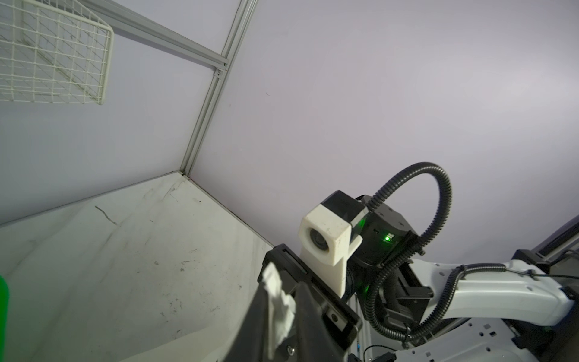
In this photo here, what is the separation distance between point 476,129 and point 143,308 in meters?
0.835

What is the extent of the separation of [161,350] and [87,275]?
0.611ft

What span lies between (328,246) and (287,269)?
6.8cm

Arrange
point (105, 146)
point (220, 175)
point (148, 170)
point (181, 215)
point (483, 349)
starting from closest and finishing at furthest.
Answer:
point (483, 349)
point (105, 146)
point (181, 215)
point (148, 170)
point (220, 175)

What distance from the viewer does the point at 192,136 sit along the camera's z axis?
72.8 cm

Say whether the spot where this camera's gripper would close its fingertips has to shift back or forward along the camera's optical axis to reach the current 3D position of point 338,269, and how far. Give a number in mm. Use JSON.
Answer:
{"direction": "forward", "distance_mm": 73}

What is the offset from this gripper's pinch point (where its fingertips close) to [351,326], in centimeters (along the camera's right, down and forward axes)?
(5.6, 6.2, 7.3)

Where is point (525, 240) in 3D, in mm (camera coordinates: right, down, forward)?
(647, 157, 545)

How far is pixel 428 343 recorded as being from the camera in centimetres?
37.0

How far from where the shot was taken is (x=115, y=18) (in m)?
0.337

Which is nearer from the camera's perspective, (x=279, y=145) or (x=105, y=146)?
(x=105, y=146)

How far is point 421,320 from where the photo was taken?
0.238m

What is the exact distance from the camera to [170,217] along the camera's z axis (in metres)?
0.564

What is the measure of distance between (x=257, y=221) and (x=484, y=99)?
0.728m

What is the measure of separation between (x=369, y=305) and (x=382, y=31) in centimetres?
58.3

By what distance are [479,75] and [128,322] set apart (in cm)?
88.1

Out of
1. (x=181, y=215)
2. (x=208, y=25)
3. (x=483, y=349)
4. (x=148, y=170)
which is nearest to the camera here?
(x=483, y=349)

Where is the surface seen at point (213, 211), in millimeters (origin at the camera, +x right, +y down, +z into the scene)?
(-234, 103, 670)

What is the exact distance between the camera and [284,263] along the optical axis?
201mm

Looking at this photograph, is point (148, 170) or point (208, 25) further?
point (148, 170)

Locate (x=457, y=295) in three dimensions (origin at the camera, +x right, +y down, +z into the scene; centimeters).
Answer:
(20.4, 12.9, 23.9)

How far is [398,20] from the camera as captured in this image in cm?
50.4

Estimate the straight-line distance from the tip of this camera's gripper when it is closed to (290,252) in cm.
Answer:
12.2

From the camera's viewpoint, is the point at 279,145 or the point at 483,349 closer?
the point at 483,349

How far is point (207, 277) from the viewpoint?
1.599 feet

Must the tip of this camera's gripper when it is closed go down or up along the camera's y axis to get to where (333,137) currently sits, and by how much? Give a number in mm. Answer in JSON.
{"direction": "up", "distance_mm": 167}

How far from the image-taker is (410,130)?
55.5 centimetres
